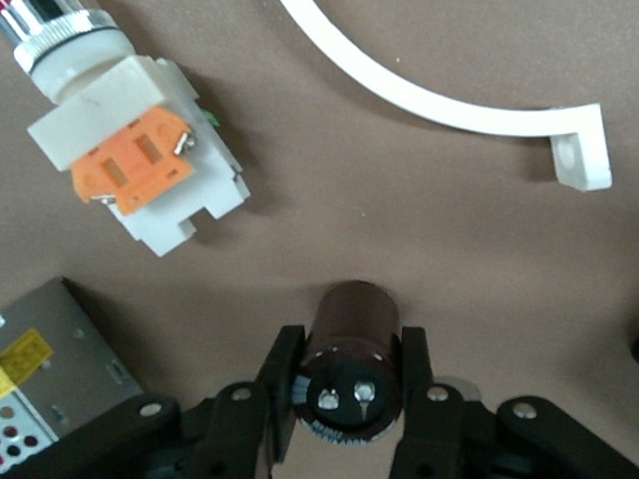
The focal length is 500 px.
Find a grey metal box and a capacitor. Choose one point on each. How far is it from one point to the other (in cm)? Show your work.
Grey metal box: pixel (31, 385), depth ≈ 13.8 cm
Capacitor: pixel (349, 356), depth ≈ 12.5 cm
Gap across the image ≈ 9.1 cm
Depth gap = 13.8 - 12.5 = 1.3 cm
Straight-line distance = √(gap across the image² + depth gap²) = √(9.1² + 1.3²) = 9.2 cm
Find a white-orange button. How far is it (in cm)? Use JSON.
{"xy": [121, 150], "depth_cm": 13.1}
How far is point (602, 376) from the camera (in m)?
0.180
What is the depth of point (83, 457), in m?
0.094
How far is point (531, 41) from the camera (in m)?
0.158
